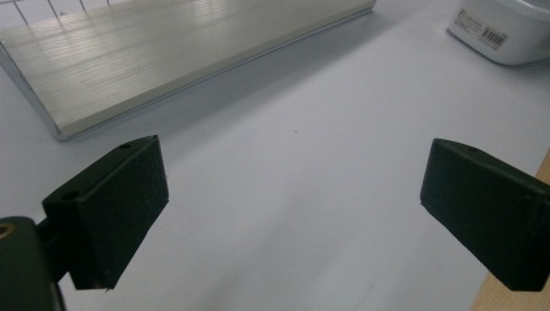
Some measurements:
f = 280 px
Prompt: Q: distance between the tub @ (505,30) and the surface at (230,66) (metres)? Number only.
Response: 0.300

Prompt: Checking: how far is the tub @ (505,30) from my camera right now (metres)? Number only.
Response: 0.304

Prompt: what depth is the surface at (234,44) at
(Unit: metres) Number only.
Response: 0.271

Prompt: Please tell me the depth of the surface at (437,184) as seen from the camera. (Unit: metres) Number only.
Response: 0.087

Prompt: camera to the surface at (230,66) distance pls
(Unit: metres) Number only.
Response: 0.263

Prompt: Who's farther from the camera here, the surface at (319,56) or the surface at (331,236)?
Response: surface at (319,56)

